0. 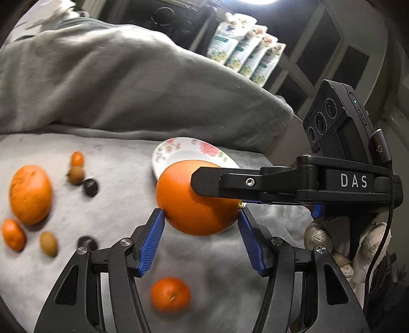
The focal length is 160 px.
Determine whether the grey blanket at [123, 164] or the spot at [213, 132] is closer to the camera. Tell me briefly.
I'd say the grey blanket at [123, 164].
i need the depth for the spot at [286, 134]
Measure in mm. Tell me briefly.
About 522 millimeters from the camera.
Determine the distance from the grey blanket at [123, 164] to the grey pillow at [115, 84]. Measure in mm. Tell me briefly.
Estimated: 141 millimeters.
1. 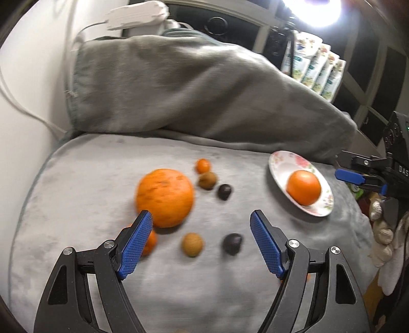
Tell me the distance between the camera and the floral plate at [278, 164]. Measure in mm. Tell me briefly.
It's roughly 313 millimeters from the lens.
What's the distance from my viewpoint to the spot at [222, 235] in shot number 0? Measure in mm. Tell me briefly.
About 221 millimeters from the camera.
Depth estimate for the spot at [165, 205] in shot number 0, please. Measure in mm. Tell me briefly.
Approximately 114 millimeters.
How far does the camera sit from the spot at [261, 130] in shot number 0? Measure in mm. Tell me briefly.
I'd say 436 millimeters.
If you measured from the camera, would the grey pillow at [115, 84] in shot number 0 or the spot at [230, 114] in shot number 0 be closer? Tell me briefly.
Closer: the grey pillow at [115, 84] in shot number 0
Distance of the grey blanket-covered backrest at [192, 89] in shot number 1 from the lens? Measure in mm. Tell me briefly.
Roughly 244 millimeters from the viewpoint.
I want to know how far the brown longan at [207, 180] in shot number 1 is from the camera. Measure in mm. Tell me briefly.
Roughly 234 millimeters.
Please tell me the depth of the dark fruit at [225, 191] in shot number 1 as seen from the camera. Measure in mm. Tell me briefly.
Approximately 229 millimeters.
